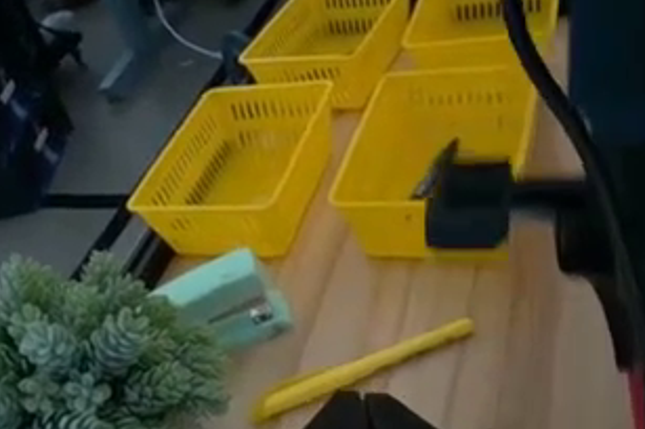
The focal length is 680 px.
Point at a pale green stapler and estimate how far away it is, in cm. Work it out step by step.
Pixel: (225, 295)
Endpoints: (204, 266), (244, 345)
Size in pixels = √((244 - 204)² + (345 - 266)²) = 89 px
Real size ≈ 5.6 cm
Distance from the camera = focal length · real size / size in pixels = 680 · 5.6 / 89 = 42.8 cm
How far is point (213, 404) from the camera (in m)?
0.305
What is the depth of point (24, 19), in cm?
240.7
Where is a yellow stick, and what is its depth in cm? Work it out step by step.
Pixel: (295, 394)
Endpoints: (254, 409), (472, 319)
Size in pixels = √((472 - 254)² + (409 - 319)²) = 236 px
Real size ≈ 13.4 cm
Distance from the camera = focal length · real size / size in pixels = 680 · 13.4 / 236 = 38.6 cm
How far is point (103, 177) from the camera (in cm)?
226.7
